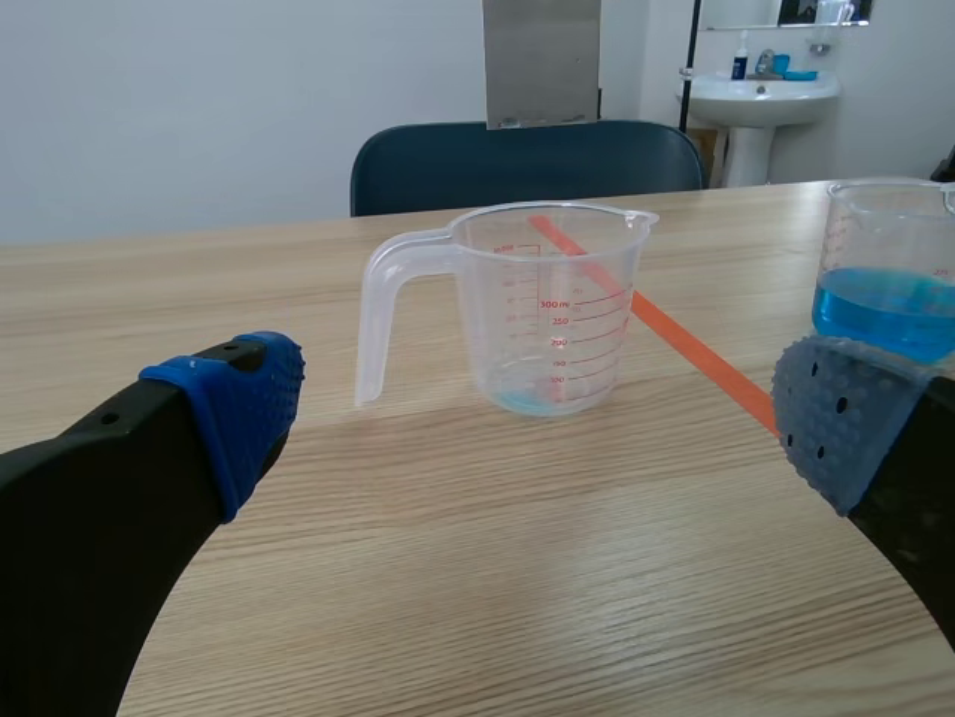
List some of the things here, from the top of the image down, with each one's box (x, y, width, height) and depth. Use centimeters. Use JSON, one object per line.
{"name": "soap bottle", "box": [731, 30, 18, 51], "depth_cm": 177.0}
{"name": "silver faucet", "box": [751, 49, 31, 30], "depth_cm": 179.4}
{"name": "white pedestal sink", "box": [689, 73, 153, 114], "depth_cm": 176.1}
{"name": "dark blue chair", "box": [351, 121, 355, 96], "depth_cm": 71.6}
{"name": "clear plastic measuring cup", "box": [813, 181, 142, 182], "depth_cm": 30.6}
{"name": "clear plastic measuring cup", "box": [355, 203, 303, 212], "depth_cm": 24.2}
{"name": "orange tape strip", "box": [528, 217, 251, 221], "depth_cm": 31.9}

